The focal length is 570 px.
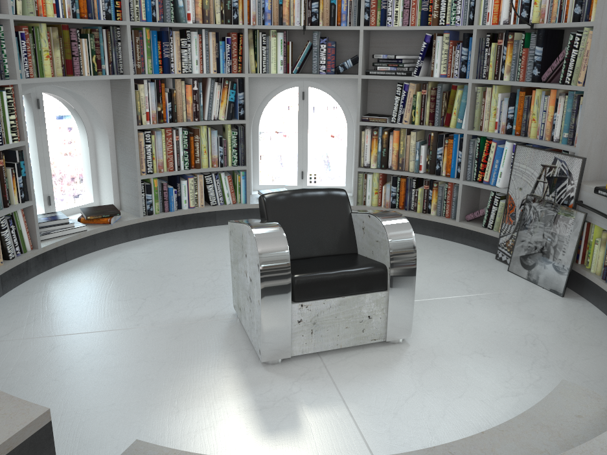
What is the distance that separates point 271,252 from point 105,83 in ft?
8.56

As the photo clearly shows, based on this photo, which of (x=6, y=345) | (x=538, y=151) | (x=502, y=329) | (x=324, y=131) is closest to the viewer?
(x=6, y=345)

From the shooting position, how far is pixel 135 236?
458 centimetres

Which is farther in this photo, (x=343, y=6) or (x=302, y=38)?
(x=302, y=38)

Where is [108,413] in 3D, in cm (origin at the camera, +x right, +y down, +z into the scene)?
(-82, 78, 243)

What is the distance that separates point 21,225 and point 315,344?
217cm

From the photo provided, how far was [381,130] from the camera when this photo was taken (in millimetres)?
4775

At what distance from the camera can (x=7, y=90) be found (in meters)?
3.46

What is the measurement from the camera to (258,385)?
2.65m

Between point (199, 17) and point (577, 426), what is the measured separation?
3781mm

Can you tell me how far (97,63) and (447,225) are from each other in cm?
294

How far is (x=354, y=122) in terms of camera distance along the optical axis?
5137 mm

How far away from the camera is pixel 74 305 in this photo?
343 cm

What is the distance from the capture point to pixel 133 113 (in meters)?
4.33

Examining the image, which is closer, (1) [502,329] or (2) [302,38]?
(1) [502,329]

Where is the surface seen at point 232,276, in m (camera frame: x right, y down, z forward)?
(-0.41, 0.28, 3.30)

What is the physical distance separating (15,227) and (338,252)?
2100 millimetres

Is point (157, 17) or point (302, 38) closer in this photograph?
point (157, 17)

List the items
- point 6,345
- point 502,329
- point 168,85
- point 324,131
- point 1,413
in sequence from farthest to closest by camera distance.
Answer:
point 324,131, point 168,85, point 502,329, point 6,345, point 1,413

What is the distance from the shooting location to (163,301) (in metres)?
3.49

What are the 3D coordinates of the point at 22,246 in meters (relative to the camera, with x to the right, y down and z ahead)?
(-1.83, 0.12, 3.74)

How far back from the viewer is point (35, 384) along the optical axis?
2633 mm

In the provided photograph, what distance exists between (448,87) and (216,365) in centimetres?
297
